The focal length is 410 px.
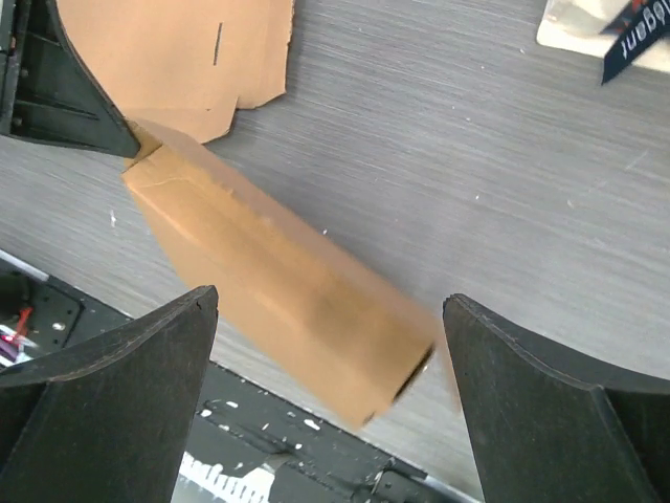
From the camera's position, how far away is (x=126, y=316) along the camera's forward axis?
0.503 meters

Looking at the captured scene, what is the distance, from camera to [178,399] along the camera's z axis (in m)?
0.115

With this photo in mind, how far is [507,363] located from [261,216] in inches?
8.43

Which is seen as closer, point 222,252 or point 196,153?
point 222,252

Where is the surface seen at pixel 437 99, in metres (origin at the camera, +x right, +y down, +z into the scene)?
(0.115, -0.175, 0.469)

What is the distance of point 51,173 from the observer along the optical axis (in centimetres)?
54.6

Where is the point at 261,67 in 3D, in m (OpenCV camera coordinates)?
(-0.093, -0.226, 0.503)

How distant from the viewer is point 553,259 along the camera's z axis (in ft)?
1.405

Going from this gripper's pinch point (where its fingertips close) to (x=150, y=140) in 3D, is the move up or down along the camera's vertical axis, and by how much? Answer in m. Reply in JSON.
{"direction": "up", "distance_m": 0.098}

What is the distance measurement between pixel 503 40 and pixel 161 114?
42.5 cm

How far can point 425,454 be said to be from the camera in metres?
0.426

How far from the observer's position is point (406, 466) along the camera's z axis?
0.430 metres

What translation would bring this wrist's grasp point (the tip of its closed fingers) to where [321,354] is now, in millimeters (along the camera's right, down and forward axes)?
(-7, 48, 113)

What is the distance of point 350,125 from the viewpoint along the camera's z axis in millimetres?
483

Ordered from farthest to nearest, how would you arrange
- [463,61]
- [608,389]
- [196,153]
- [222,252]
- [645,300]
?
[463,61], [645,300], [196,153], [222,252], [608,389]

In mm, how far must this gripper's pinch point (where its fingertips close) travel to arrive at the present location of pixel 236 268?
144

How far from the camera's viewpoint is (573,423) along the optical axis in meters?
0.070

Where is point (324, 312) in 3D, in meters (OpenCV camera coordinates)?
(-0.008, 0.039, 0.261)

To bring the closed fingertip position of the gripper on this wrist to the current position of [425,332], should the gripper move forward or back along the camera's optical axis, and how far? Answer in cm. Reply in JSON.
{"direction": "forward", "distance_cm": 10.0}

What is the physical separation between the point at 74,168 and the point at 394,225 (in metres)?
0.429

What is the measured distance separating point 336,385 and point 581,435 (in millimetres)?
219

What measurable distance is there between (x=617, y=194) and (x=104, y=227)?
0.601m

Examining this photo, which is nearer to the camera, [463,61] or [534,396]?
[534,396]

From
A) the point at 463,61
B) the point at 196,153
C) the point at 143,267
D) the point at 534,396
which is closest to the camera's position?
the point at 534,396

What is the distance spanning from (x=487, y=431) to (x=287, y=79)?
0.485 m

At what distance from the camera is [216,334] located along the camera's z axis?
0.479m

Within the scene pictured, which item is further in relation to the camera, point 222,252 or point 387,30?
point 387,30
